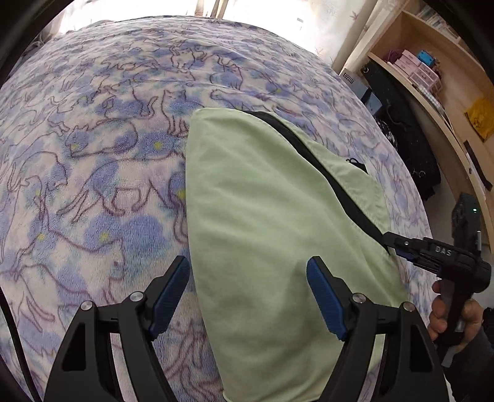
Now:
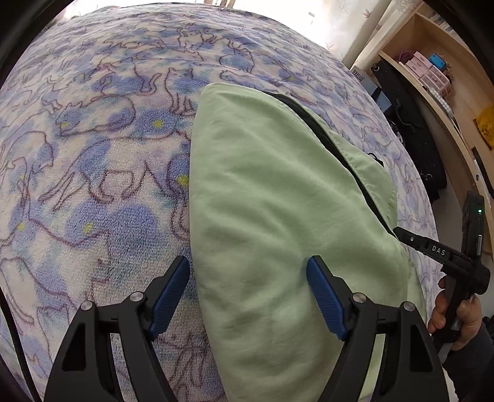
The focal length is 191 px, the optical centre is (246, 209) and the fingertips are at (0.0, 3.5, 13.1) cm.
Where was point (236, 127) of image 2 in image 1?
[219, 147]
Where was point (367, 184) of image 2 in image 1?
[349, 189]
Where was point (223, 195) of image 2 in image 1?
[211, 206]
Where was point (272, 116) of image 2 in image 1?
[250, 134]
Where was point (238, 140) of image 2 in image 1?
[220, 159]
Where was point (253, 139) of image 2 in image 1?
[233, 157]
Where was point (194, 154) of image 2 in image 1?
[187, 173]
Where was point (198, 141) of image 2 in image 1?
[189, 162]
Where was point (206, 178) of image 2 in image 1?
[196, 193]
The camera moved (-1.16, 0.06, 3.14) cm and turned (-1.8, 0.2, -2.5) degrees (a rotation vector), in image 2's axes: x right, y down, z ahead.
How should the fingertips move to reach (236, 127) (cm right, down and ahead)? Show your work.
Same point in image 1: (219, 147)
Lens distortion: too large to triangulate
Estimated depth ≈ 12.6 cm
Right of the camera ≈ -0.6 cm
Down from the camera ≈ -5.8 cm
Offset = (right, down, depth) − fingertips = (-0.6, -5.8, 12.6) − (0.0, 3.5, 13.1) = (-0.6, -9.3, -0.5) cm
Between the fingers? no
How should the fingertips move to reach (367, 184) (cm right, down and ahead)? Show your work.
Same point in image 1: (349, 189)
Lens distortion: too large to triangulate
Estimated depth ≈ 20.0 cm
Right of the camera ≈ 15.0 cm
Down from the camera ≈ -3.1 cm
Offset = (right, down, depth) − fingertips = (15.0, -3.1, 20.0) − (0.0, 3.5, 13.1) = (15.0, -6.6, 6.9) cm
Between the fingers? no
